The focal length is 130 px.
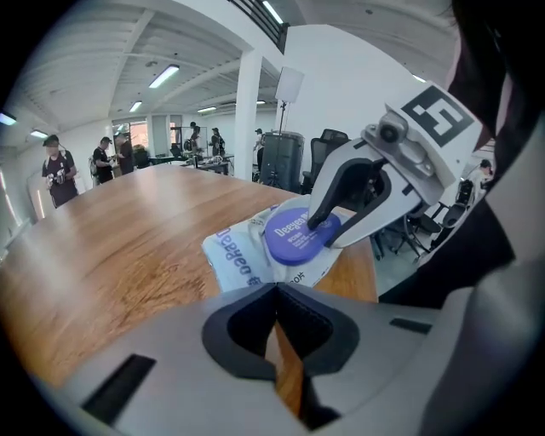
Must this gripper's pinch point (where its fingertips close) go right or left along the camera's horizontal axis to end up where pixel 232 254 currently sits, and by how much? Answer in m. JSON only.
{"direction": "left", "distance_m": 0.051}

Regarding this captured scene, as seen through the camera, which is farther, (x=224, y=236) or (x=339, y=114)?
(x=339, y=114)

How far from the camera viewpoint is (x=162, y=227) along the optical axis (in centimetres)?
16.0

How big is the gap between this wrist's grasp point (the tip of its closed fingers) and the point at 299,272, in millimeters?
17

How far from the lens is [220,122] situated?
11.823 ft

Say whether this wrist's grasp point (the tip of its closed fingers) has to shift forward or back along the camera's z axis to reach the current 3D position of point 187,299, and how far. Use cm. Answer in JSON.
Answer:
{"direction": "back", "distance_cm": 2.0}

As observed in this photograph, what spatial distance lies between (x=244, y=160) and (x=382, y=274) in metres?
2.280

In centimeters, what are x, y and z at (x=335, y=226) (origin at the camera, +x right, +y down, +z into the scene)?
(8.0, 1.2, 15.9)

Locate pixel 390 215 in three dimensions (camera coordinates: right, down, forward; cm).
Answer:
(10.7, -0.3, 9.5)

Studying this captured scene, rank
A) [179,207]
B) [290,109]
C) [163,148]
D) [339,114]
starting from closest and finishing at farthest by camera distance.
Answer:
1. [179,207]
2. [339,114]
3. [290,109]
4. [163,148]

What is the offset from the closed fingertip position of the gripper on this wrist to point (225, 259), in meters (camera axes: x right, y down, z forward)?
(-0.057, -0.012, 0.011)

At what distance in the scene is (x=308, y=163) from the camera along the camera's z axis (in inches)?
85.67

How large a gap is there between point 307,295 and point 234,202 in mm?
221

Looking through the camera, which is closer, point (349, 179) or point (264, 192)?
point (349, 179)

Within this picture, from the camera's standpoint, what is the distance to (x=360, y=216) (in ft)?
0.361

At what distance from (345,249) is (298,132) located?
2449 mm

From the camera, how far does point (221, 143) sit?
328.9 cm

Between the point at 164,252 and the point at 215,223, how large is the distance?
83 mm

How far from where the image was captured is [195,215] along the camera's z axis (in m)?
0.198

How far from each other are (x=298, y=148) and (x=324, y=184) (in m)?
1.926

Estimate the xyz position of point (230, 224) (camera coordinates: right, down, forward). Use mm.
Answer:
(-67, 10, 190)

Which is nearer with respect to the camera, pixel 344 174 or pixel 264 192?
pixel 344 174

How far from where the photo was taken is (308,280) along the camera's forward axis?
11.4 centimetres

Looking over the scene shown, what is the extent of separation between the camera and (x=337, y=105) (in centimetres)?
155.4

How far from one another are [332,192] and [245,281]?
122 millimetres

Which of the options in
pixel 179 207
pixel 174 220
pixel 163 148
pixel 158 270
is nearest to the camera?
pixel 158 270

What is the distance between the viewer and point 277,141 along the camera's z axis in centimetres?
164.5
